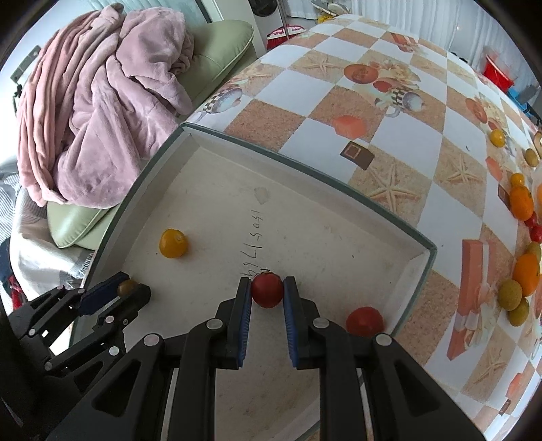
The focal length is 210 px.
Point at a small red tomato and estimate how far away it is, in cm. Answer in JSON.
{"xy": [266, 288], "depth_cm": 11.3}
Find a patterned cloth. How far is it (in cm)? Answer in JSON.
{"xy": [369, 104], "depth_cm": 16.0}
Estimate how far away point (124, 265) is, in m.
0.169
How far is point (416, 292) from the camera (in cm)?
8.5
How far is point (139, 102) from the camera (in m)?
0.326
